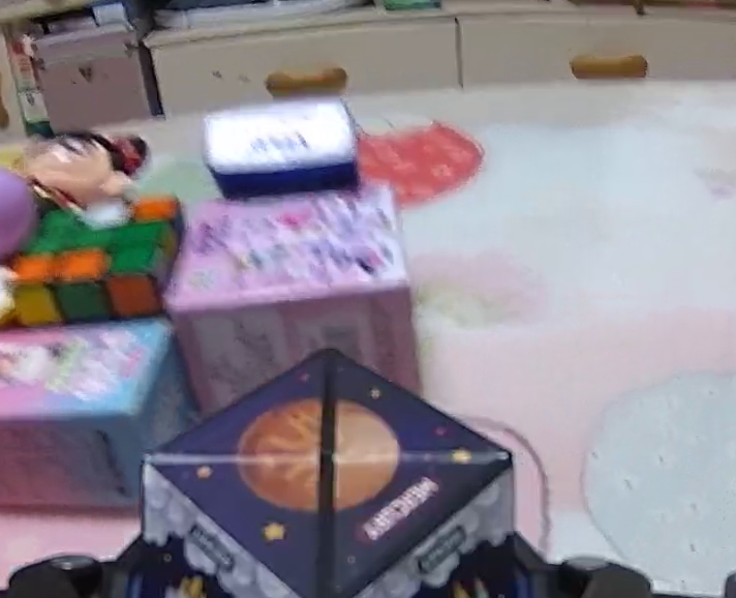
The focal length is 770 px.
Question: How much distance separates the camera from the orange planet? No need to be exact. (Use "None" if it's out of view.)
Answer: 10 cm

Question: Compare point (461,166) with the blue-pink carton located at (30,419): which one is closer to the camera? (Use "None" if it's out of view.)
Answer: the blue-pink carton located at (30,419)

Question: Guess how far point (524,480) is from the lens. No need to be exact.
Answer: 19 cm

Question: Is point (719,362) nearer to the camera than point (69,460), or the other way round?
Answer: point (69,460)

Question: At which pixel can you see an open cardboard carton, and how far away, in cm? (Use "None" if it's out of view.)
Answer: None

Question: What depth would a depth sensor at the camera report for the pink carton located at (286,283)? No need to be exact. (Use "None" if it's out of view.)
Answer: 19 cm

